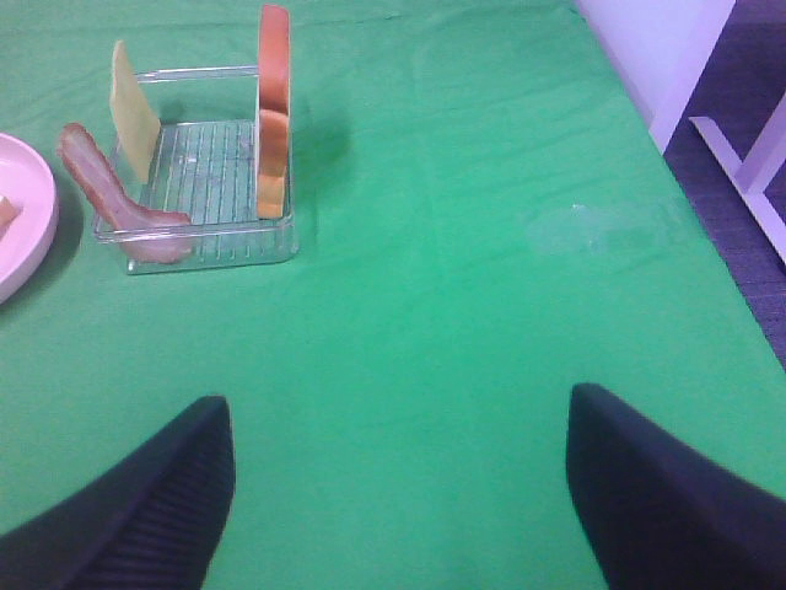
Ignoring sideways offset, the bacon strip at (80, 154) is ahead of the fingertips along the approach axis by 12.0 in.
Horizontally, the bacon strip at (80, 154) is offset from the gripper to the left.
